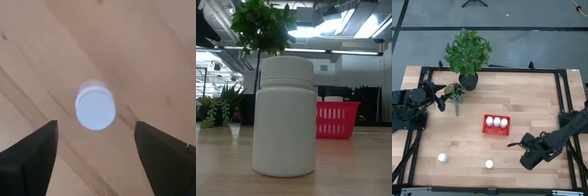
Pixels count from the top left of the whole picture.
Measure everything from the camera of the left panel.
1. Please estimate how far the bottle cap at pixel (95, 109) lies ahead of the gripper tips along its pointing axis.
51mm in the pointing direction.
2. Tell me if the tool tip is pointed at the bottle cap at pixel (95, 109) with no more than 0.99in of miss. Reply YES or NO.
YES.
